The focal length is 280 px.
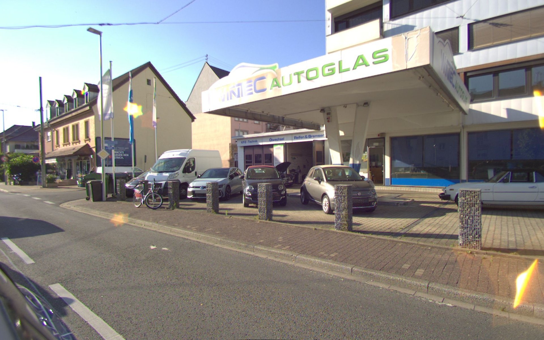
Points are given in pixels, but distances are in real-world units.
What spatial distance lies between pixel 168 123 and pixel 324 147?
69.4 ft

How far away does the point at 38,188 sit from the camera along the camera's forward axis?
27.9 m

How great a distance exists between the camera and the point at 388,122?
15763 millimetres

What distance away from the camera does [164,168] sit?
1518 centimetres

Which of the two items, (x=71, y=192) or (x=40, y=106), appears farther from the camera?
(x=40, y=106)

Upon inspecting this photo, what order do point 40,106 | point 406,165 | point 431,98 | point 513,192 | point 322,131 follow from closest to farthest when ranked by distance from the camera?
point 513,192, point 431,98, point 406,165, point 322,131, point 40,106

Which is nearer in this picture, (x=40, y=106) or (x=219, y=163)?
(x=219, y=163)

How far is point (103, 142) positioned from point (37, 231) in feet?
75.7

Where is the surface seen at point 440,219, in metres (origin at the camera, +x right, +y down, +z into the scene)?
(4.46, 1.27, 7.29)

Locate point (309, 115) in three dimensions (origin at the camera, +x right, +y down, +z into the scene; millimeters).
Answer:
(2102, -2642, 14296)

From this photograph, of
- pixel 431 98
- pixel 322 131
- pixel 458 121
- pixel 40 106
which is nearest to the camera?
pixel 431 98

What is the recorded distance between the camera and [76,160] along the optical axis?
31608mm

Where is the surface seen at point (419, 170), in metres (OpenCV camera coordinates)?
(8.31, 0.10, 15.47)

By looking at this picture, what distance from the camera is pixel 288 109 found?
12654 mm

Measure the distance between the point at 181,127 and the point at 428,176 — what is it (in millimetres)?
28051

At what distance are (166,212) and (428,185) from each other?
43.6 feet

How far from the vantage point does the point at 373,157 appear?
22.1 metres

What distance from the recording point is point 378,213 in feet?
28.1

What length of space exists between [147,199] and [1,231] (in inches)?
165

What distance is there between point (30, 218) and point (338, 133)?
12082mm

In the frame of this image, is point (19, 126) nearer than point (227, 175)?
No

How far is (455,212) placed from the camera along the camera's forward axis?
27.9 ft

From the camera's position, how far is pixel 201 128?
149 ft
